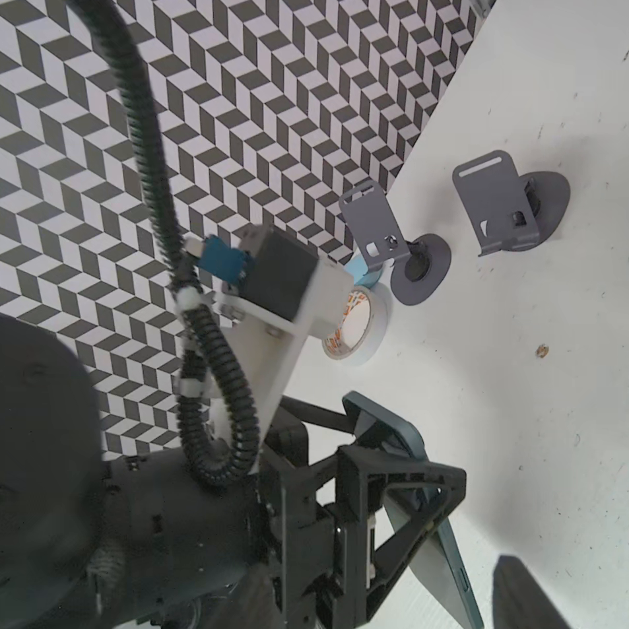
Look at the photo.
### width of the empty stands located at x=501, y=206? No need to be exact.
106 millimeters

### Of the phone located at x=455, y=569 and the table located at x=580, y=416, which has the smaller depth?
The phone

